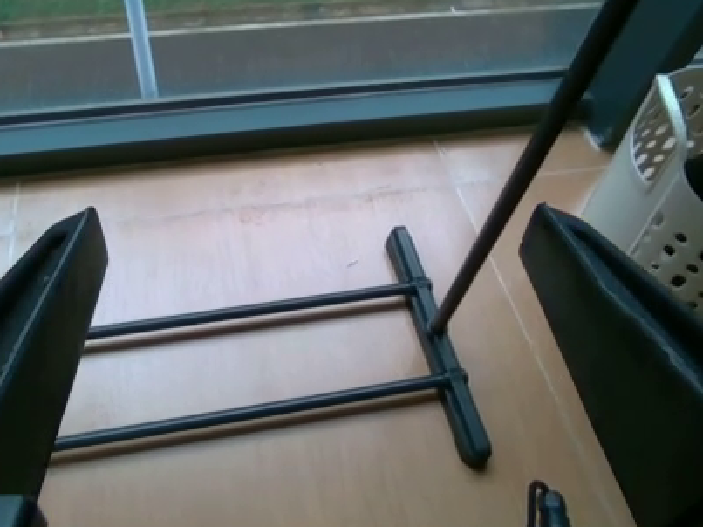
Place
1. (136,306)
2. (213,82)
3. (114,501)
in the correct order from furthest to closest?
(213,82), (136,306), (114,501)

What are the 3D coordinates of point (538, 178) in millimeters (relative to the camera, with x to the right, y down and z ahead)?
(364, -170, 1182)

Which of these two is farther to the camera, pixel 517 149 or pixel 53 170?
pixel 517 149

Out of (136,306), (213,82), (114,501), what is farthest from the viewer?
(213,82)

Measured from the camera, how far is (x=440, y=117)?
3.859 ft

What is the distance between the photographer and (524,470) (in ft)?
2.795

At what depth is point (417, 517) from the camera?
0.793 metres

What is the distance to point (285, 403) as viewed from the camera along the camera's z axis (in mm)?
824

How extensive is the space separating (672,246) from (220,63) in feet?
2.548

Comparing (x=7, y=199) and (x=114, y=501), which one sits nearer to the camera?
(x=114, y=501)

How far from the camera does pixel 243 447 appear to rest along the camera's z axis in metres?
0.807

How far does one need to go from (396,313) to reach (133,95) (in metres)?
0.634

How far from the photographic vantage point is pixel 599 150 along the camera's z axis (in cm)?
126.2

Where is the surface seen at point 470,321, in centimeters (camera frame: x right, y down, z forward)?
(19.1, 9.5, 97.7)

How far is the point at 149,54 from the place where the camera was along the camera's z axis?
96.9 cm

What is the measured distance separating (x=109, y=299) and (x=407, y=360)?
0.490 m

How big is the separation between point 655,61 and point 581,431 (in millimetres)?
684

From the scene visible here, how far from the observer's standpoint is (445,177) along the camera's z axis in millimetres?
1154

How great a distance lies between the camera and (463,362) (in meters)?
0.934

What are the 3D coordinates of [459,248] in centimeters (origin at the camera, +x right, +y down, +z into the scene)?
(18.9, -2.8, 105.7)

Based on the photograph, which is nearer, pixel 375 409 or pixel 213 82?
pixel 375 409

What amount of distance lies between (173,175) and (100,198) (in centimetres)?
14.2

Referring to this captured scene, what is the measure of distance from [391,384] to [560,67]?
0.818m
